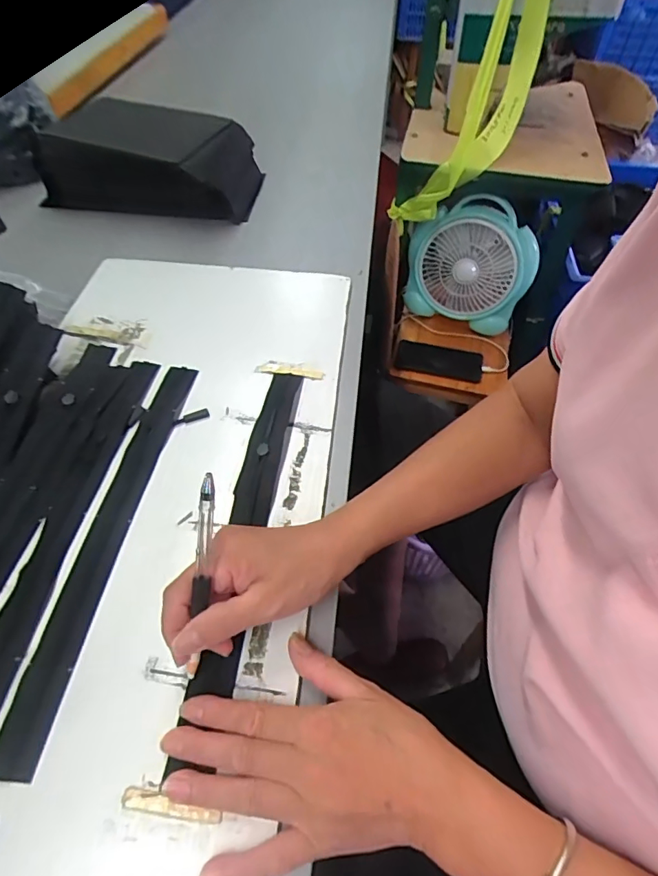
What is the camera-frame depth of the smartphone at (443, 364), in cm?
98.3
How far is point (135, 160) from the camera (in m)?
0.683
